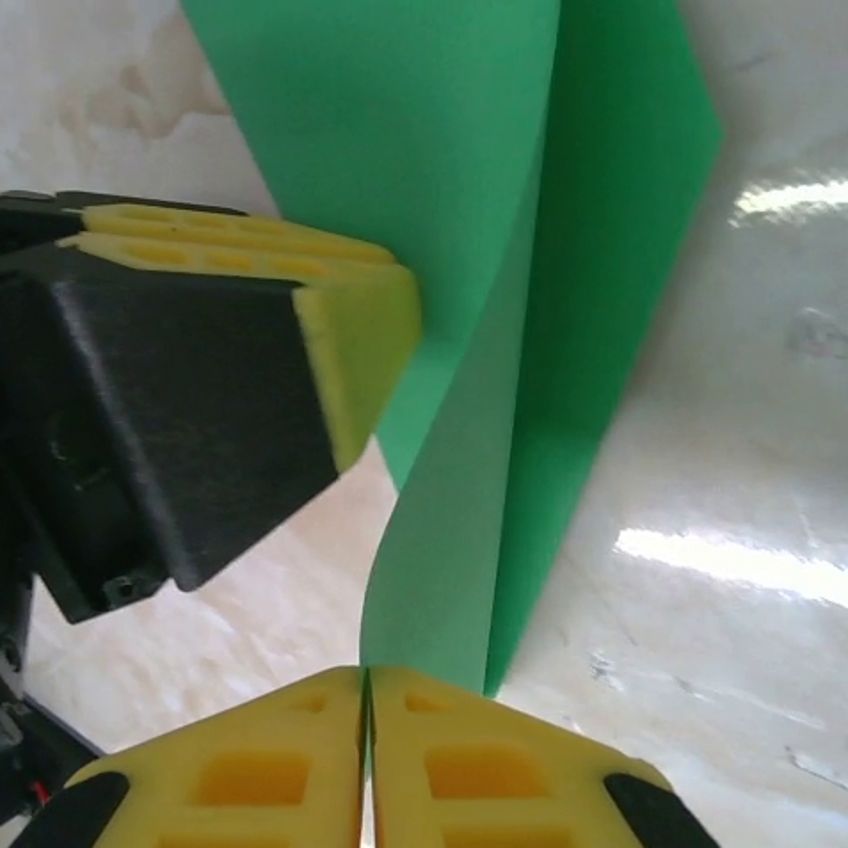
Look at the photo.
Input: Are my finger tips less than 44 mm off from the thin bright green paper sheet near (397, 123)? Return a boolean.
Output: false
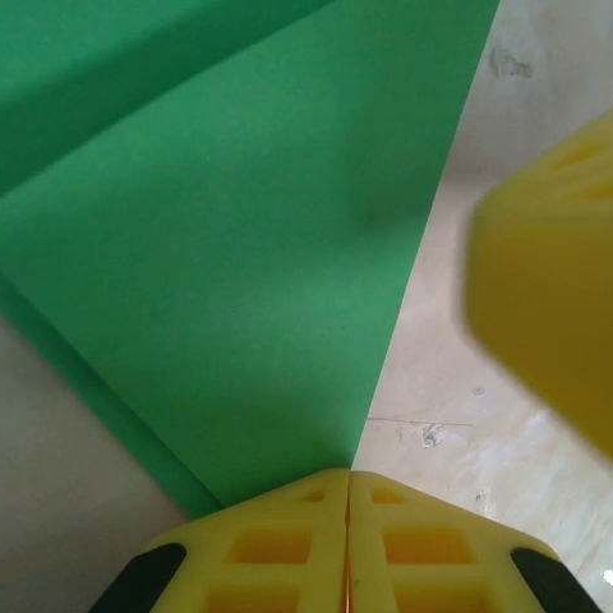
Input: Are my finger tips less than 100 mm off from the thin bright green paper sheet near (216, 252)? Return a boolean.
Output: true
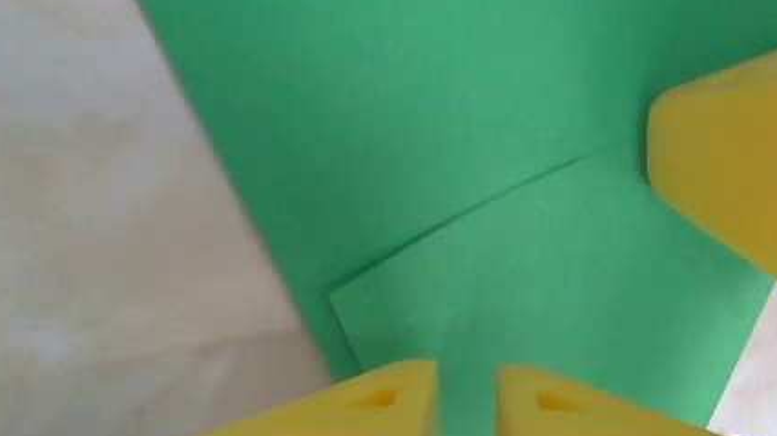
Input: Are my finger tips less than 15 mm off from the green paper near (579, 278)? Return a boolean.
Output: false
